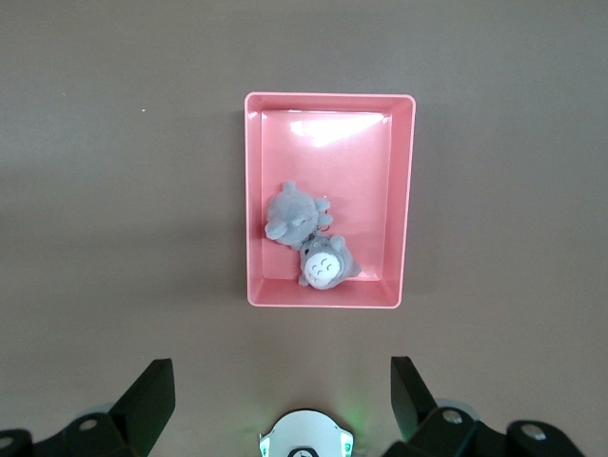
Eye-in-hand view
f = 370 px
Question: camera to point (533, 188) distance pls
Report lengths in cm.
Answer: In camera coordinates, point (533, 188) has a depth of 63.0cm.

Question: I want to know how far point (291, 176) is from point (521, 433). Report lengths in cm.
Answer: As the crow flies, point (291, 176) to point (521, 433) is 56.6cm.

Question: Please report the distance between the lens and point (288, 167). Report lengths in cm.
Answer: The camera is separated from point (288, 167) by 63.4cm.

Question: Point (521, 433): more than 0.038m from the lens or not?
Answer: Yes.

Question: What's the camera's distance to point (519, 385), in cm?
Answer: The z-distance from the camera to point (519, 385) is 70.9cm.

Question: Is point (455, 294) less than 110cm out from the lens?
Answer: Yes.

